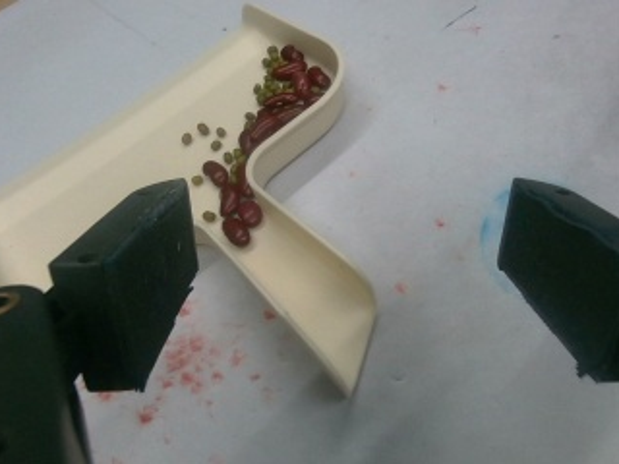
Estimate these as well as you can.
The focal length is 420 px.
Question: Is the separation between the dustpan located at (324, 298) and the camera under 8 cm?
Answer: no

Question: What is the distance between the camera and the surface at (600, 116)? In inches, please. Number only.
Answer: 6.3

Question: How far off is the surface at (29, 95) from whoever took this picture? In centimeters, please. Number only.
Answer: 24.8

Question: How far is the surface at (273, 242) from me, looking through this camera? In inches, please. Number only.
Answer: 6.3

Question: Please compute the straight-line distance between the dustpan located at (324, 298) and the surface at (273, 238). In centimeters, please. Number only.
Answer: 3.2

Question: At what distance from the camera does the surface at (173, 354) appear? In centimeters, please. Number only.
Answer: 14.5

